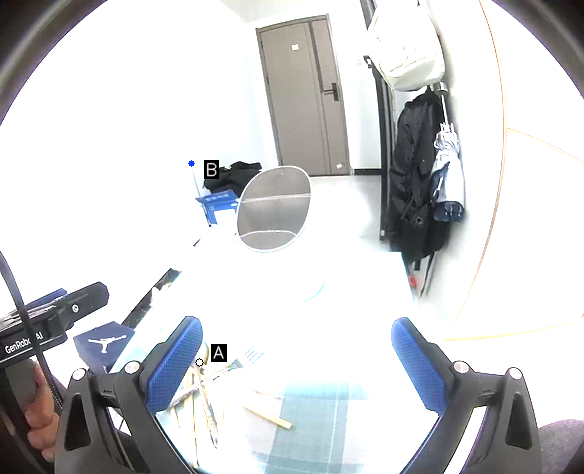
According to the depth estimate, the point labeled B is 1.241 m from the camera.
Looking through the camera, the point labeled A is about 0.248 m away.
